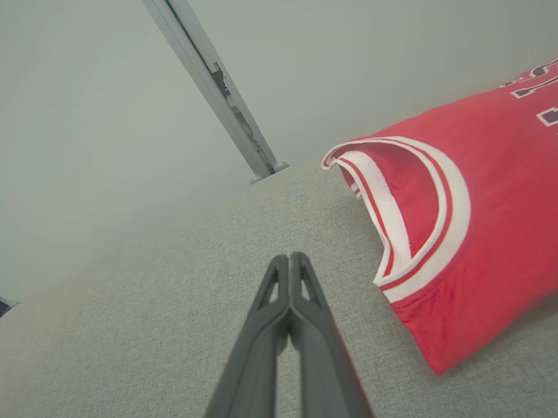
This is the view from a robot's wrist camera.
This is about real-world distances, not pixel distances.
Between the point at (175, 372) and the point at (542, 397), the distance is 26 centimeters.
Behind the point at (413, 130), at a greater camera distance, sits the point at (57, 231), by 60 centimeters.
The camera is separated from the point at (93, 267) by 53 centimeters.
The z-distance from the camera to the point at (62, 284) is 55 centimeters.
Of the point at (389, 14) and the point at (542, 397), the more remote from the camera is the point at (389, 14).
The direct distance between the point at (62, 284) and the point at (93, 267) works out to 8 centimeters.
The estimated distance from the point at (389, 14) to the point at (57, 231) is 99 centimeters.
